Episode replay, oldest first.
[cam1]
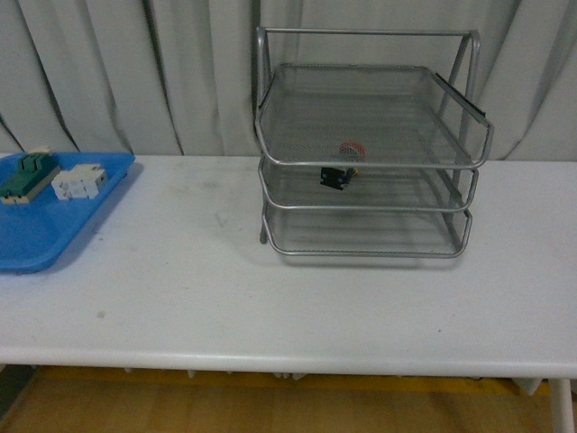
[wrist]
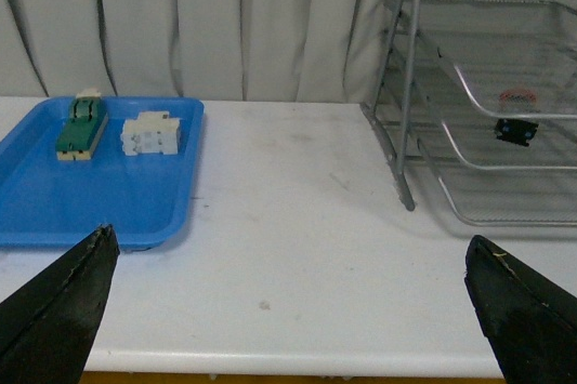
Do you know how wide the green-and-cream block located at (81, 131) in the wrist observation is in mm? 55
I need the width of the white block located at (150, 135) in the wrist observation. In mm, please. 78
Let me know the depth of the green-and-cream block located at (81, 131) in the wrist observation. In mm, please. 608
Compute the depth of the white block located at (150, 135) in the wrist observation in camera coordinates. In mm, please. 596
